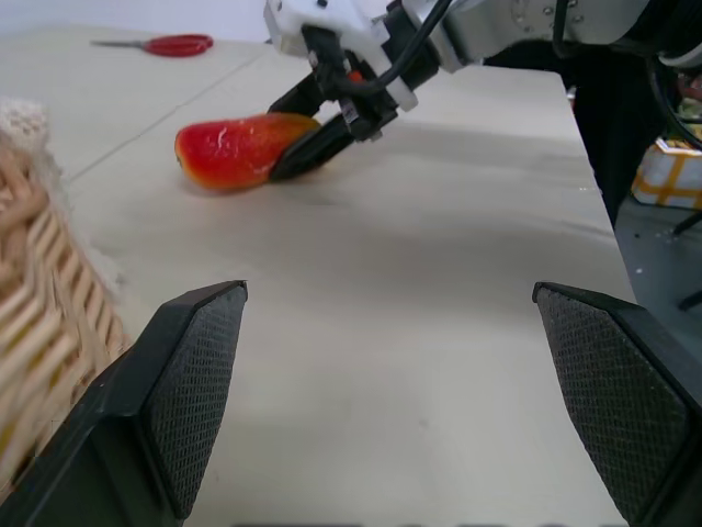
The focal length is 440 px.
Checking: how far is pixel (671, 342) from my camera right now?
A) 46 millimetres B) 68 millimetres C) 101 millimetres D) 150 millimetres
B) 68 millimetres
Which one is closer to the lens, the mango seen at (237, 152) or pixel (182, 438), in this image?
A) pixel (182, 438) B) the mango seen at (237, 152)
A) pixel (182, 438)
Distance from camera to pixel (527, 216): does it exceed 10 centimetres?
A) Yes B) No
A) Yes
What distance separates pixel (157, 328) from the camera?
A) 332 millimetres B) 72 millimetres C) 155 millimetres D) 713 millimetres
B) 72 millimetres
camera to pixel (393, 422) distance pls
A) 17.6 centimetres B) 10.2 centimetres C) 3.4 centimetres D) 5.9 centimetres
A) 17.6 centimetres
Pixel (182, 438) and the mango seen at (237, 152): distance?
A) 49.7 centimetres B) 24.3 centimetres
B) 24.3 centimetres
